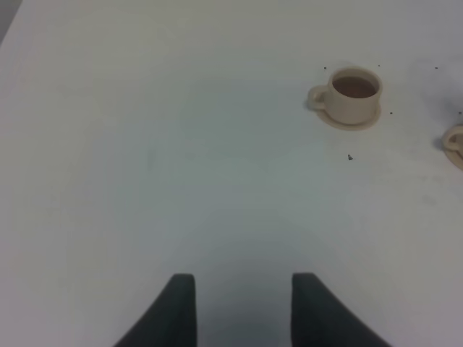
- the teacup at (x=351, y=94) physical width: 7 centimetres.
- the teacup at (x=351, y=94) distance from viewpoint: 49 centimetres.
